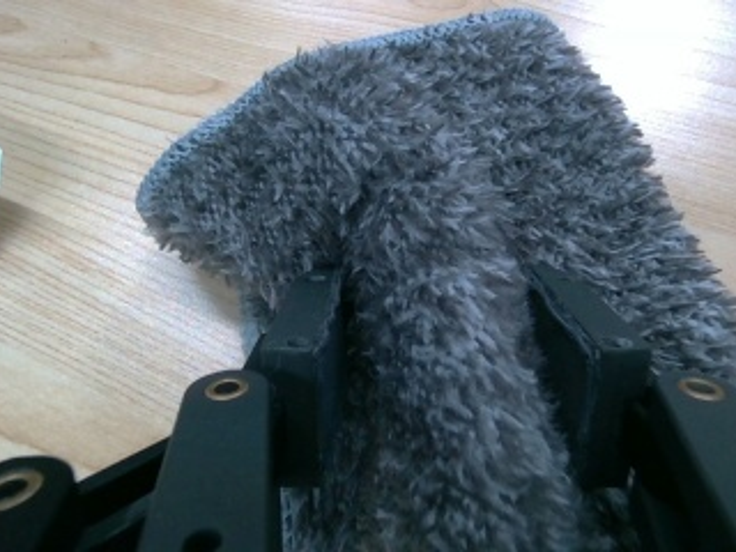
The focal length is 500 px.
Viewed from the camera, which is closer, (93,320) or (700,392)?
(700,392)

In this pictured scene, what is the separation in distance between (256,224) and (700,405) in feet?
0.258

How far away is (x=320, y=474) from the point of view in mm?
71

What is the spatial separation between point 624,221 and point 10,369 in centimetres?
14.4

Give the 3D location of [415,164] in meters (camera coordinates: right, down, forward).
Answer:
(0.009, -0.021, 0.092)

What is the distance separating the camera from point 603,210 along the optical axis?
10.0 centimetres

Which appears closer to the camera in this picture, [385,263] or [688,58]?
[385,263]

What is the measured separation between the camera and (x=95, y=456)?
11.2 centimetres

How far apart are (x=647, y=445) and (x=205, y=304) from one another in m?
0.100

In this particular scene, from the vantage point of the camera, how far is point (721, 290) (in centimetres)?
9.1

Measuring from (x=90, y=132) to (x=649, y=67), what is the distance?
6.86 inches

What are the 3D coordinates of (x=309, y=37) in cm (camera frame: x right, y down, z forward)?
(-1.9, -8.0, 16.8)

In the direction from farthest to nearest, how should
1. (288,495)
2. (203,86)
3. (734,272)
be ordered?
1. (203,86)
2. (734,272)
3. (288,495)

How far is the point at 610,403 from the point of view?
68mm

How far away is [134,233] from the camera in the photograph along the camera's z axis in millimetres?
138

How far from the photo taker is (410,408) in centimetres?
7.7

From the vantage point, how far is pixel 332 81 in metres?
0.103
